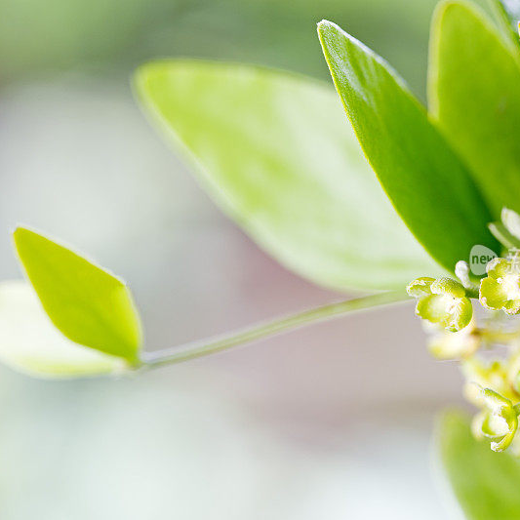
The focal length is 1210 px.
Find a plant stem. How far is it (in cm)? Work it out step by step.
Location: (268, 330)
Edges: (141, 365), (405, 293)
Span in pixels = √((405 − 141)² + (365 − 293)²) = 274 px
Actual span ≈ 2.7 cm
Depth = focal length × actual span / span in pixels = 1210 × 2.7 / 274 = 11.9 cm
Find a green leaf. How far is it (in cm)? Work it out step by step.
Location: (284, 169)
Edges: (152, 63), (407, 280)
Span in pixels = √((407 − 152)² + (280 − 63)²) = 335 px
Actual span ≈ 3.9 cm
Depth = focal length × actual span / span in pixels = 1210 × 3.9 / 335 = 14.1 cm
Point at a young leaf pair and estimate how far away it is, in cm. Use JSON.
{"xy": [55, 315], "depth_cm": 11.7}
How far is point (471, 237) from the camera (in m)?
0.113
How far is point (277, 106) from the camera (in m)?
0.139
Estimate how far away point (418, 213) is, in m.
0.108
